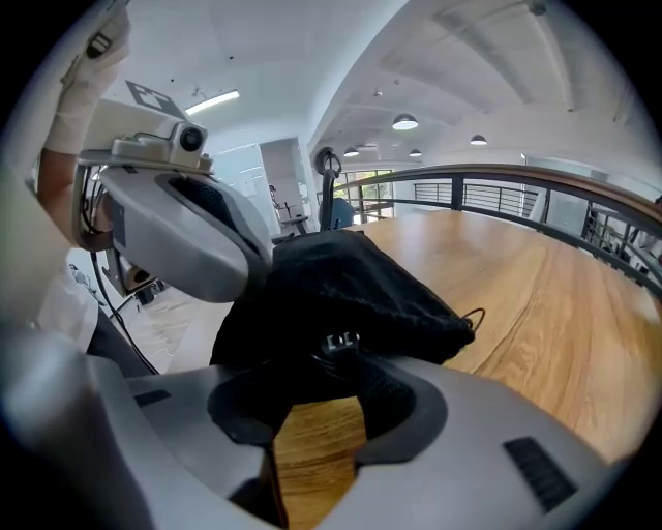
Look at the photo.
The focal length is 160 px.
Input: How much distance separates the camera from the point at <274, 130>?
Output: 254.9 centimetres.
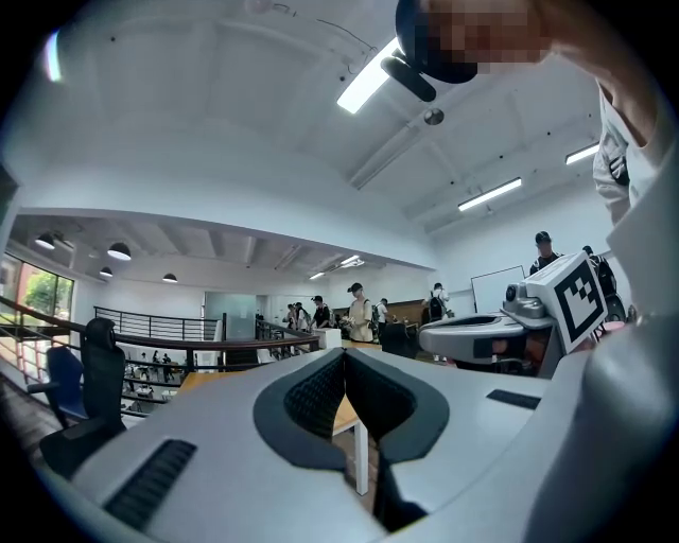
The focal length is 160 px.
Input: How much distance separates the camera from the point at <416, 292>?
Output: 441.2 centimetres.
